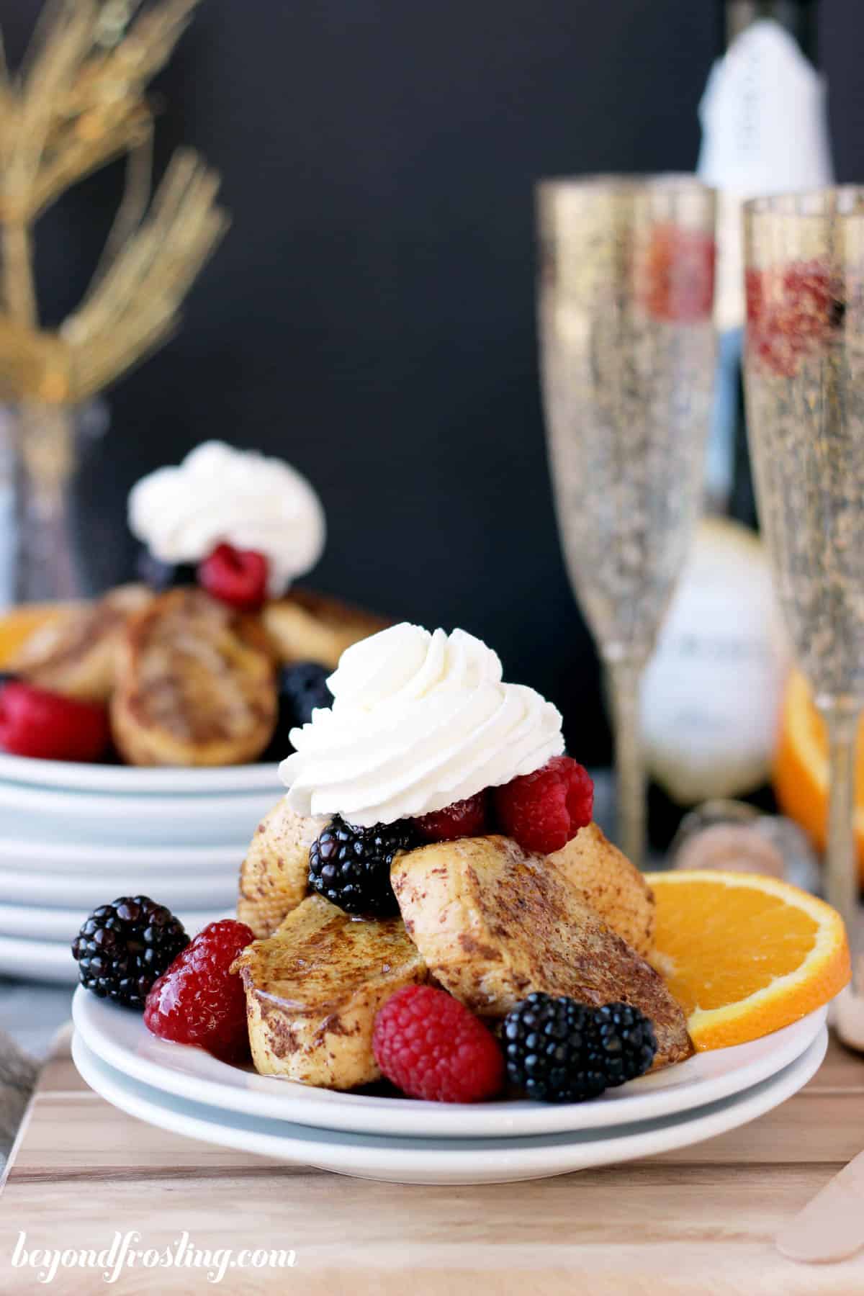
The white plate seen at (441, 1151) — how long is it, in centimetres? 14.6
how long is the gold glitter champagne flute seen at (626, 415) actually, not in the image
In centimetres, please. 21.9
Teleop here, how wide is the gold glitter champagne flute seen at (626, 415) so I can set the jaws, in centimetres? 5.1
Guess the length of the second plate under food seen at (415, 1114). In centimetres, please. 14.6
